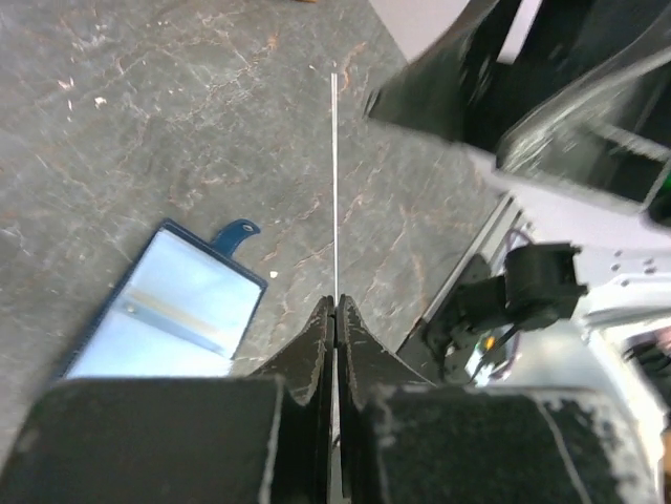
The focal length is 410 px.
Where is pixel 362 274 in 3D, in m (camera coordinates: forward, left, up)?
(0.455, -0.023, -0.024)

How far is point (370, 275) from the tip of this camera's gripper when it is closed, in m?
0.315

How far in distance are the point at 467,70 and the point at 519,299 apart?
1.008 feet

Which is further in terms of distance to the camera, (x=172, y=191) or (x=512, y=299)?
(x=512, y=299)

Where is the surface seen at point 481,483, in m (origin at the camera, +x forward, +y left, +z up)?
(0.029, -0.010, -0.016)

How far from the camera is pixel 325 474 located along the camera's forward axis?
0.063 meters

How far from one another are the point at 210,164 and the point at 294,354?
32.5cm

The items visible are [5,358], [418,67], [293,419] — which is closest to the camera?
[293,419]

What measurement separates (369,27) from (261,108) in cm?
30.7

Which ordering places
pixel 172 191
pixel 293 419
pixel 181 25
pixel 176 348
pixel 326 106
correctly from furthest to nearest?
1. pixel 326 106
2. pixel 181 25
3. pixel 172 191
4. pixel 176 348
5. pixel 293 419

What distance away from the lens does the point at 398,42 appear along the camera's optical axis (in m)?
0.696

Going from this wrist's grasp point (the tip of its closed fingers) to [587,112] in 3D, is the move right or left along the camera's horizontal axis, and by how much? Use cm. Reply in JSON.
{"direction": "right", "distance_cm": 8.9}

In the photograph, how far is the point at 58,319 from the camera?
0.879 ft

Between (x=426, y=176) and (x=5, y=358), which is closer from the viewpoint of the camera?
(x=5, y=358)

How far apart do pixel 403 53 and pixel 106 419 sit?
77.0 cm

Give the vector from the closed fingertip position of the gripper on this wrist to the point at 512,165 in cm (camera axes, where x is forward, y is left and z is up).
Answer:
(-1.6, -5.7, 4.8)

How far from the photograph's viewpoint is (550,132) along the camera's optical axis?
0.136 metres

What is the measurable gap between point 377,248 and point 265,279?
0.159m

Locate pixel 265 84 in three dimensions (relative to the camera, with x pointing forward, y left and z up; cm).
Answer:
(45.8, 8.5, 18.8)

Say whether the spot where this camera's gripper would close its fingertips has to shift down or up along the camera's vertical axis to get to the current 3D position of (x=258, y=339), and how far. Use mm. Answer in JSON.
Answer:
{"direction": "down", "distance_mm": 54}

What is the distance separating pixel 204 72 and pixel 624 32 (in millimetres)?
363

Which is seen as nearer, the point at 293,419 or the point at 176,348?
the point at 293,419

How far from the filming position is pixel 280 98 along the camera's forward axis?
0.465 meters

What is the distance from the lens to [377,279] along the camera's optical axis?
468 mm

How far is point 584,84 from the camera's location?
5.51 inches

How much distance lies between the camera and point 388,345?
0.444 meters

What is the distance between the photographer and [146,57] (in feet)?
1.224
